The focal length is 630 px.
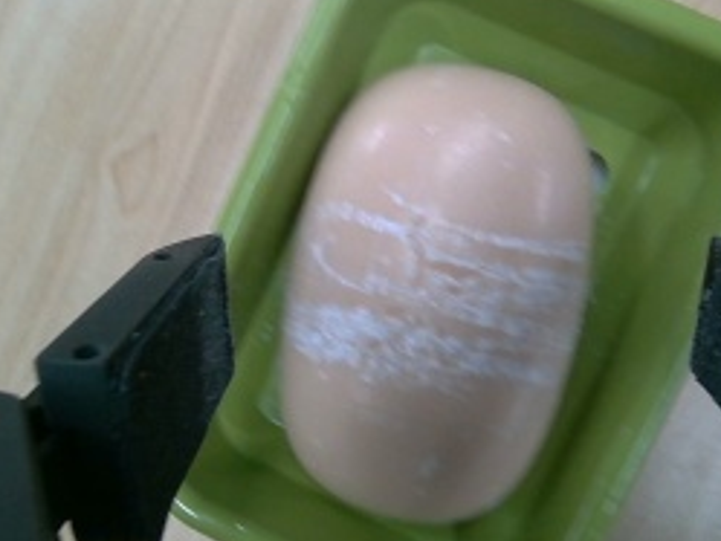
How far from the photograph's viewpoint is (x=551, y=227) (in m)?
0.11

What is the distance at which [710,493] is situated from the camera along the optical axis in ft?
0.47

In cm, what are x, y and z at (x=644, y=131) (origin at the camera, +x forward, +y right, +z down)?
(13.5, 6.3, -3.1)

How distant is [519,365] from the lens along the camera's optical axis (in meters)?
0.11

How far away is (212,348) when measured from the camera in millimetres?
89

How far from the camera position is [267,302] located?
0.14m

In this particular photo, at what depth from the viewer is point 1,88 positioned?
0.17 meters

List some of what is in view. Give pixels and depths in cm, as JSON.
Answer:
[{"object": "peach soap bar", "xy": [438, 299], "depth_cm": 11.3}]

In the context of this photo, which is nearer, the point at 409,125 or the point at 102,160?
the point at 409,125

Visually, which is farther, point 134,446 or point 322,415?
point 322,415

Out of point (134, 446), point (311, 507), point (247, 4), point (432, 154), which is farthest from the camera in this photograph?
point (247, 4)

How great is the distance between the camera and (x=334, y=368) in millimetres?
117

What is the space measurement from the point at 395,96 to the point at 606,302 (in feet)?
0.22

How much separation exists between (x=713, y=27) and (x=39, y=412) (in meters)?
0.12

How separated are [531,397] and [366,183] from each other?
50 mm

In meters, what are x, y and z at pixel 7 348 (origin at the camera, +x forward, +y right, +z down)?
(0.170, -0.092, 0.021)

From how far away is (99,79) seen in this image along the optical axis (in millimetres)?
163

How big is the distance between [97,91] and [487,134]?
0.11 metres
